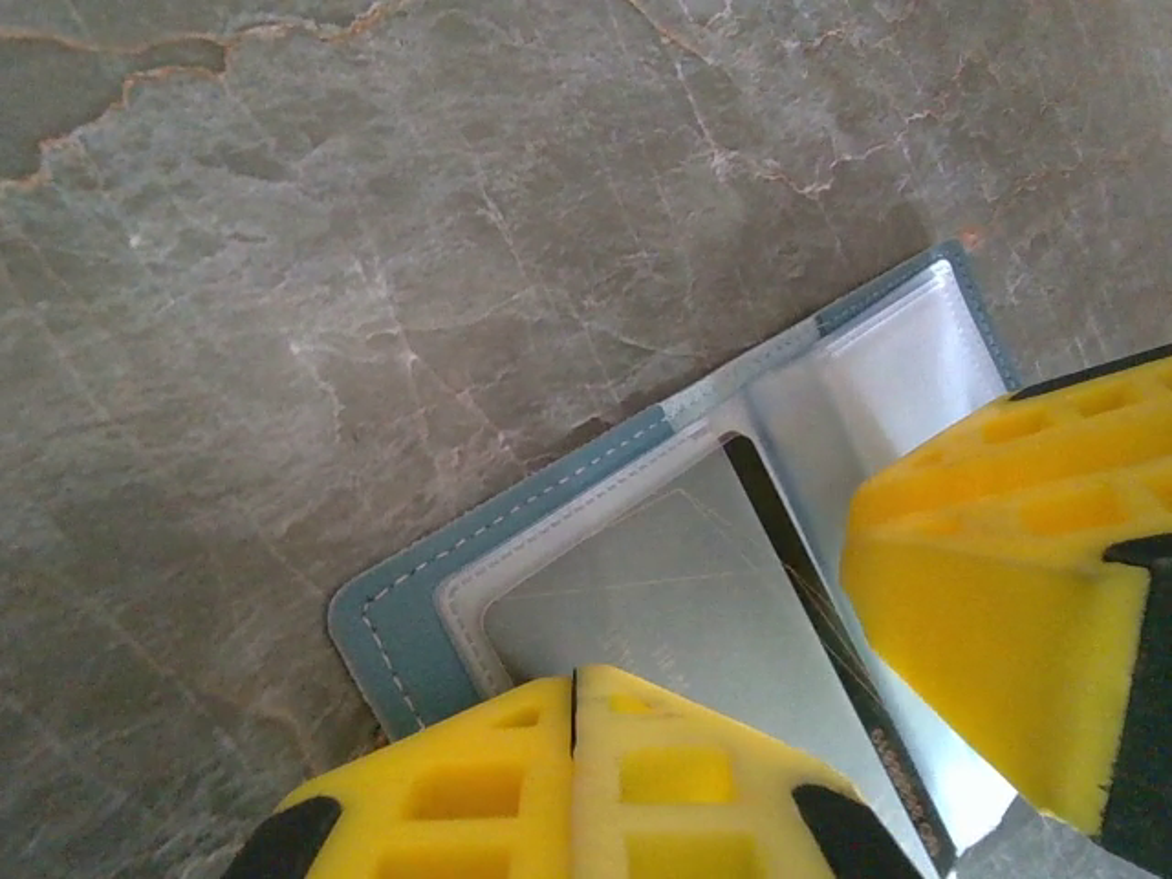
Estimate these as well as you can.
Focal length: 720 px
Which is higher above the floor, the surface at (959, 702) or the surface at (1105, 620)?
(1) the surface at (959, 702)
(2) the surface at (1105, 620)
2
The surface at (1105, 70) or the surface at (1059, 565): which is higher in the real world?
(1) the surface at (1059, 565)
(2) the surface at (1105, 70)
1
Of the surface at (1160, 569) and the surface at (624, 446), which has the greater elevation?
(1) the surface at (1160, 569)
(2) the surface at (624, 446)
1
